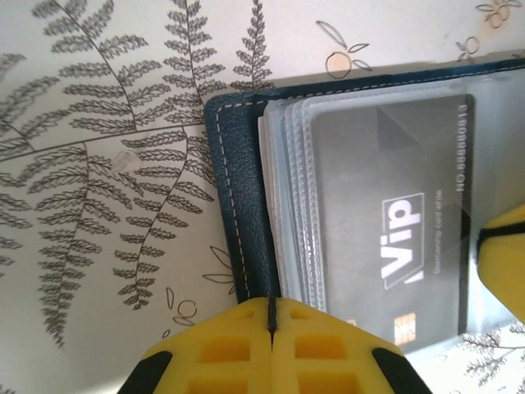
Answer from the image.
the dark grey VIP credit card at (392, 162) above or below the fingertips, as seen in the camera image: Above
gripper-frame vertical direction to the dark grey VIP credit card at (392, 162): Up
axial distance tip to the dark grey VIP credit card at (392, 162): 2.3 centimeters
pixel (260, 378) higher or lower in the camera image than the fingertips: Lower
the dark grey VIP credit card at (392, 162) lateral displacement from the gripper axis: Right by 3.7 centimeters
